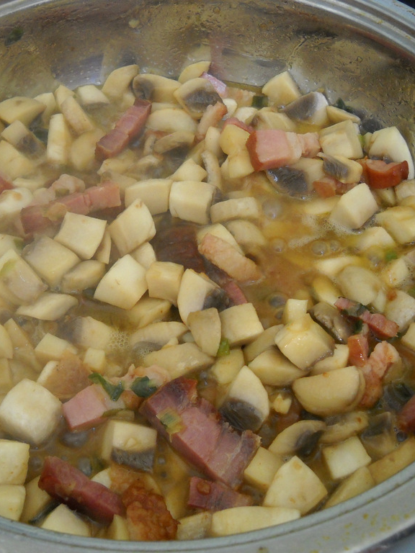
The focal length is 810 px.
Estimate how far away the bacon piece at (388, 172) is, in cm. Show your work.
Endpoints: (362, 173), (408, 175)
Physical size ≈ 2.1 cm
Size in pixels = sqrt((408 - 362)^2 + (175 - 173)^2) = 46 px
Distance = focal length * physical size / size in pixels = 810 * 2.1 / 46 = 37.0 cm
